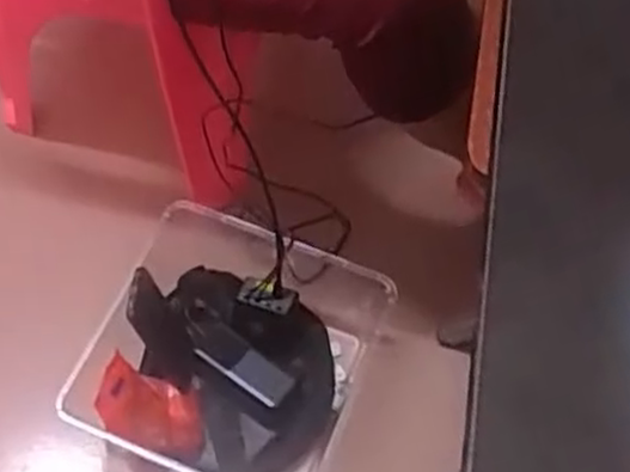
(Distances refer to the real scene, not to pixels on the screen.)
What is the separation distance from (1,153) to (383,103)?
2.662ft

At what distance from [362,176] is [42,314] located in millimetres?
722

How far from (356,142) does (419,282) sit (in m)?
0.263

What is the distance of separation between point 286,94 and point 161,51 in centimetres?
15.5

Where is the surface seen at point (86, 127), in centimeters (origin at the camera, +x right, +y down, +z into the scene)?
(-39.5, -18.8, 149.0)

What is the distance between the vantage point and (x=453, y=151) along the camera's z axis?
92.3 cm

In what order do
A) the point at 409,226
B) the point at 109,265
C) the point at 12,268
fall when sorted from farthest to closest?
the point at 12,268
the point at 109,265
the point at 409,226

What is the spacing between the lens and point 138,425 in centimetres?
103.8

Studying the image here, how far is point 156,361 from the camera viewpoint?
1.101m

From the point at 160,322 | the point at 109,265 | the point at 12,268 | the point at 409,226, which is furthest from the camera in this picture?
the point at 12,268

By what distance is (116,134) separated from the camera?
148.2cm

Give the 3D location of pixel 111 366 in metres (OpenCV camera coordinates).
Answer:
(-0.242, 0.155, 1.028)

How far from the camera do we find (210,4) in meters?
0.880

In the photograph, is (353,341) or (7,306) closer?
(353,341)

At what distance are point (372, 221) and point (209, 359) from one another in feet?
1.086

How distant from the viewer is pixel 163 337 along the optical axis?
1107 mm

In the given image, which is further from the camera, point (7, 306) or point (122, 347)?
point (7, 306)

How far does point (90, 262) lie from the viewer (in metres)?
1.426

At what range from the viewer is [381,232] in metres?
1.249

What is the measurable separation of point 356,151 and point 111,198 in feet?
1.307

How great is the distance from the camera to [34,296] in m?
1.563

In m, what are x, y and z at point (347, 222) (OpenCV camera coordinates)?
(0.045, -0.018, 1.209)

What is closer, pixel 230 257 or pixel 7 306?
pixel 230 257
